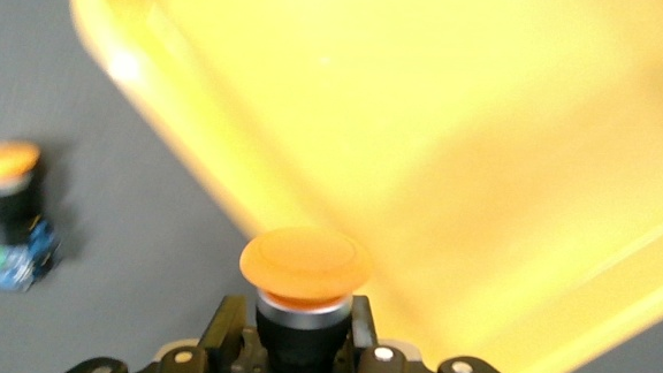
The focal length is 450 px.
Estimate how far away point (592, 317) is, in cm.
25.5
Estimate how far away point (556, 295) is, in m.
0.274
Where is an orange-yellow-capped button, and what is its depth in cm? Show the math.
Position in the image: (310, 265)
Edge pixels: (241, 260), (371, 269)
Apparent span = √((371 − 241)² + (269 − 260)²) = 130 px
Physical span ≈ 3.7 cm
Depth = focal length × physical span ÷ apparent span = 450 × 3.7 ÷ 130 = 12.8 cm
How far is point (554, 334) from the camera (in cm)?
26.2
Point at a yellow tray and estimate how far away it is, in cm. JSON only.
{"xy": [428, 75], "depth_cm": 24.2}
